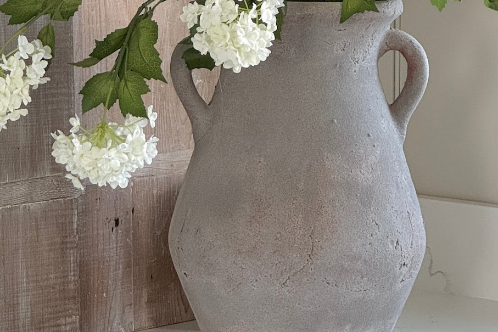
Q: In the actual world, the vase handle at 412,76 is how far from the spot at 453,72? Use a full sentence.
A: In the real scene, the vase handle at 412,76 and the spot at 453,72 are separated by 0.28 m, point to point.
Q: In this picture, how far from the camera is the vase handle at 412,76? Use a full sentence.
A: The distance from the camera to the vase handle at 412,76 is 1.25 m.
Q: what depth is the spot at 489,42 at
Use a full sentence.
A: In camera coordinates, the spot at 489,42 has a depth of 1.48 m.
